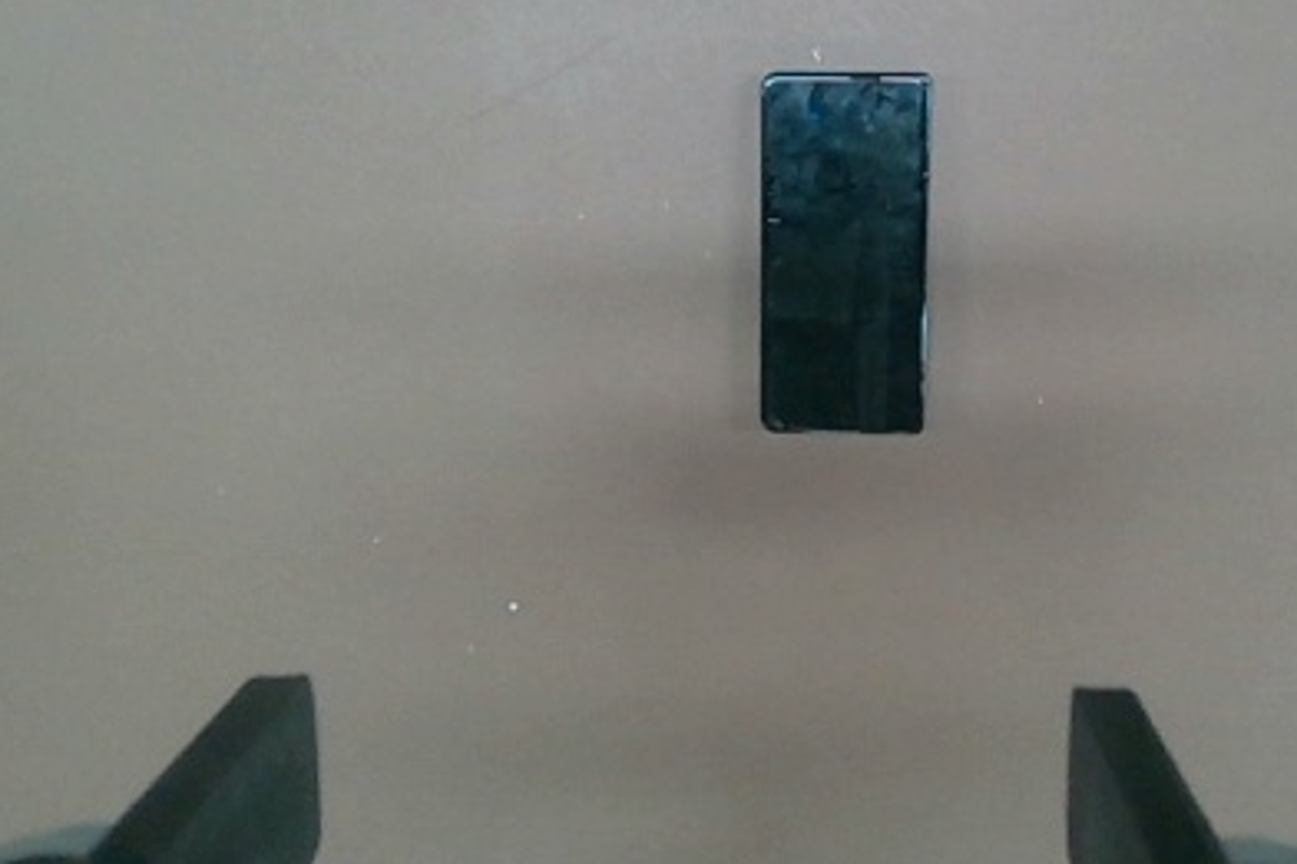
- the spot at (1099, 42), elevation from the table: 0.00m
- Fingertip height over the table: 0.40m
